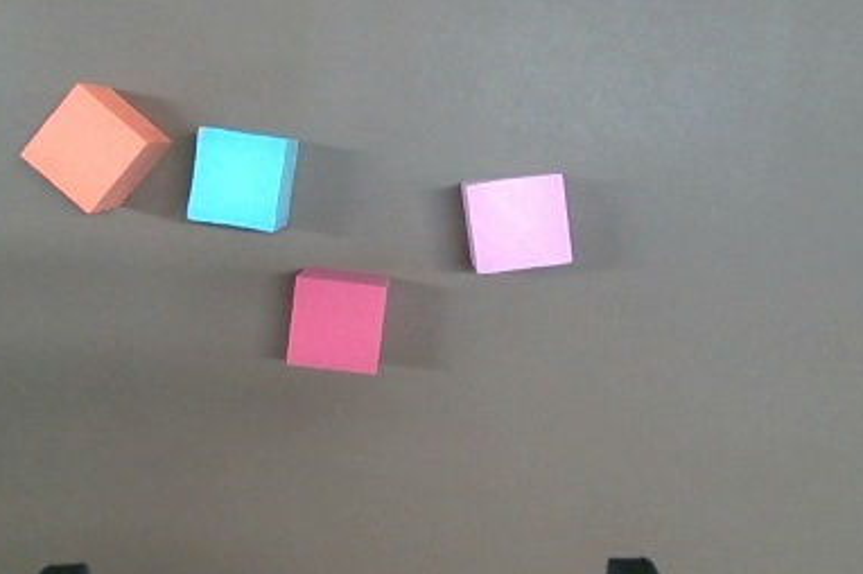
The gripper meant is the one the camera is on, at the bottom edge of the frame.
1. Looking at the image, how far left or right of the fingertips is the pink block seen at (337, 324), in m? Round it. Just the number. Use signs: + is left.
0.03
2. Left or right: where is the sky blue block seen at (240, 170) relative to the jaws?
left
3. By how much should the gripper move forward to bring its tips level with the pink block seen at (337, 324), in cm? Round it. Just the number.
41
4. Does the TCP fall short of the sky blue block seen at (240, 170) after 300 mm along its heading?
yes
